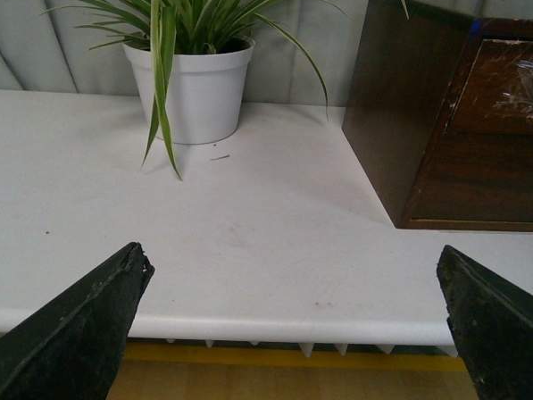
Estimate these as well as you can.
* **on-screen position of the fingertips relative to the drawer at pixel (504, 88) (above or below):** below
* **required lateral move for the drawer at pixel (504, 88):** right
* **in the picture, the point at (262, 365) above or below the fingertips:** below
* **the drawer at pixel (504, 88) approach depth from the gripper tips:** 229 millimetres
